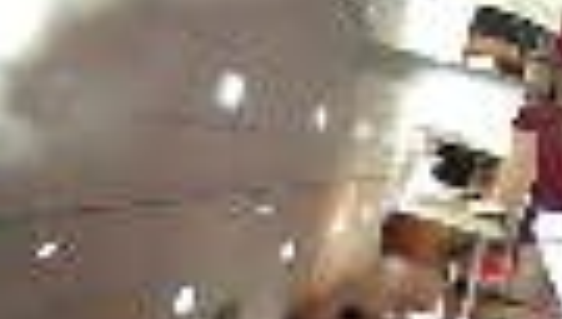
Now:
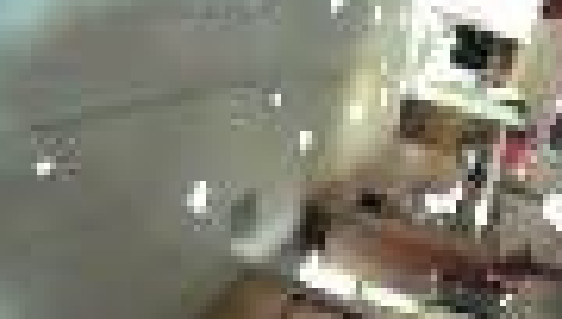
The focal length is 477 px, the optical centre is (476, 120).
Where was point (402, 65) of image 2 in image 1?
[385, 182]
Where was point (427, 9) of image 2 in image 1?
[410, 128]
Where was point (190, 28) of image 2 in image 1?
[184, 134]
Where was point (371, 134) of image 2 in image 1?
[354, 248]
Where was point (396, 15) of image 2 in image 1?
[380, 133]
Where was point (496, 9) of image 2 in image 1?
[476, 127]
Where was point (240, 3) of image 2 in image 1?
[232, 113]
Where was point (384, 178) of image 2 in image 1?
[366, 291]
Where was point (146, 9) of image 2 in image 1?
[149, 115]
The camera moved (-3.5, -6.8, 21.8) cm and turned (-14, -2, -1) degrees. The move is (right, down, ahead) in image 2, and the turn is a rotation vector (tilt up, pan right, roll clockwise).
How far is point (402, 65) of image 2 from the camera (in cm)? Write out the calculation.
Same point in image 1: (385, 182)
Lens distortion: small
Without the rotation = (385, 182) rotated by (14, 2, 1) degrees = (402, 63)
Disparity in y = 63 - 65 = -2 px, too small to triangulate
Depth by eye: about 610.3 cm
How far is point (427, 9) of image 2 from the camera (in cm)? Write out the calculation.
Same point in image 1: (410, 128)
Lens distortion: small
Without the rotation = (410, 128) rotated by (14, 2, 1) degrees = (426, 9)
Disparity in x = 426 - 427 = -1 px, too small to triangulate
Depth by eye: about 588.0 cm
